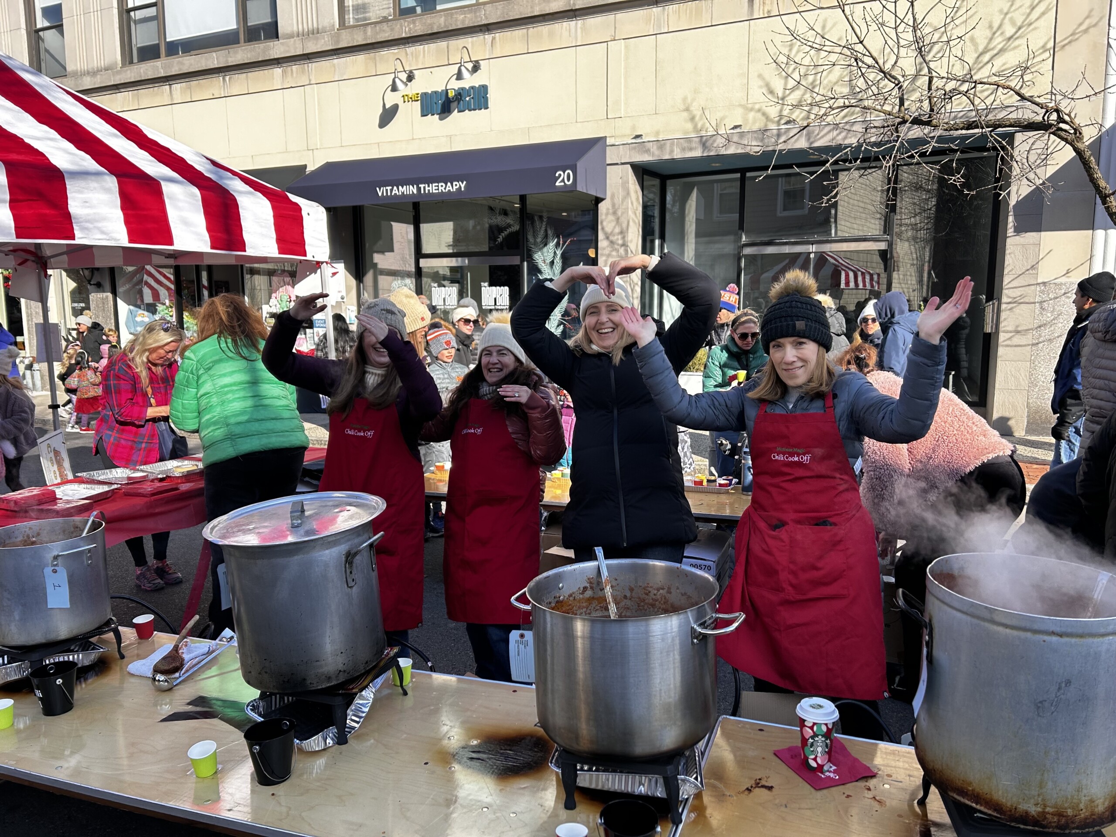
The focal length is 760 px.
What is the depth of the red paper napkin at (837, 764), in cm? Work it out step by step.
Edges: (774, 752), (876, 773)
Actual size across the line of sight: about 26.0 cm
Size in pixels = sqrt((876 - 774)^2 + (773 - 752)^2) = 104 px
Distance = focal length * actual size / size in pixels = 760 * 26.0 / 104 = 190.0 cm
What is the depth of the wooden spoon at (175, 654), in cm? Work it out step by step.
Edges: (199, 616), (153, 673)
Actual size across the line of sight: about 24.4 cm
Size in pixels = sqrt((199 - 153)^2 + (673 - 616)^2) = 73 px
Distance = focal length * actual size / size in pixels = 760 * 24.4 / 73 = 254.0 cm
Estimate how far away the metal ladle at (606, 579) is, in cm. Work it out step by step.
Edges: (597, 547), (614, 618)
Actual size across the line of sight: about 19.0 cm
Size in pixels = sqrt((614 - 597)^2 + (618 - 547)^2) = 73 px
Distance = focal length * actual size / size in pixels = 760 * 19.0 / 73 = 197.8 cm
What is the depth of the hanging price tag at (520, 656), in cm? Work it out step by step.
Edges: (520, 630), (522, 682)
Actual size across the line of sight: about 19.7 cm
Size in pixels = sqrt((522 - 520)^2 + (682 - 630)^2) = 52 px
Distance = focal length * actual size / size in pixels = 760 * 19.7 / 52 = 287.9 cm
